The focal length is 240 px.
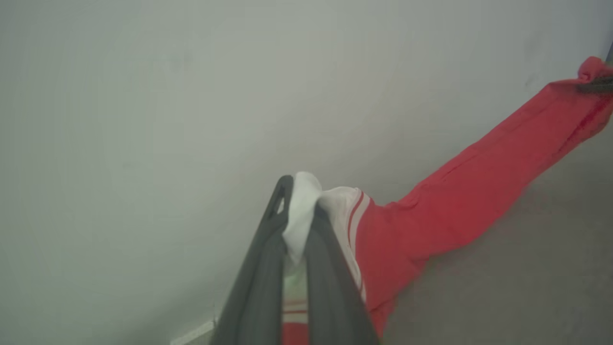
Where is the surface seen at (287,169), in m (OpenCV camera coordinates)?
(-0.030, 0.007, 0.373)

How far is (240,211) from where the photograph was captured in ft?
1.242

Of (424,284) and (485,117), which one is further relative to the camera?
(485,117)

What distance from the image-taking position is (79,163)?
10.75 inches

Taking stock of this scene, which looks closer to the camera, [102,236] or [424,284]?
[424,284]

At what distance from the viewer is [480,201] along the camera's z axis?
0.251 m

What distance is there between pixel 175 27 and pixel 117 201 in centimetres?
23.8

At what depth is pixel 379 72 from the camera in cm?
35.2

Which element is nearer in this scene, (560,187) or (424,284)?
(424,284)

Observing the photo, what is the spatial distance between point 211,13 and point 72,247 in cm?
37.4

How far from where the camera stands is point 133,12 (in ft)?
0.762

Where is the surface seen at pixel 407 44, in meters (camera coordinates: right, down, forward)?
(0.152, -0.183, 0.348)

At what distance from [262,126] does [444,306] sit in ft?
0.956

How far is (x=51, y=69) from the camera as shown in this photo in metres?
0.226

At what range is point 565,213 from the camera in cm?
26.9

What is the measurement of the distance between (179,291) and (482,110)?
68.3 cm

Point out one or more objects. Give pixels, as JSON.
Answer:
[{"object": "garment", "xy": [469, 192]}]

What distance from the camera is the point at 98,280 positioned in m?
0.351
